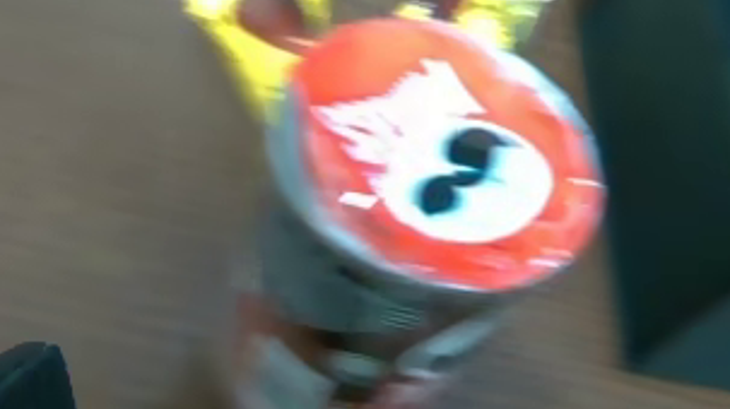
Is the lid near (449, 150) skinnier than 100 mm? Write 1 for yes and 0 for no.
1
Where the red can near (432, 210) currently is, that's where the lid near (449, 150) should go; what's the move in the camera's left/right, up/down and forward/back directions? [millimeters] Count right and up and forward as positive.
-4, -11, -12
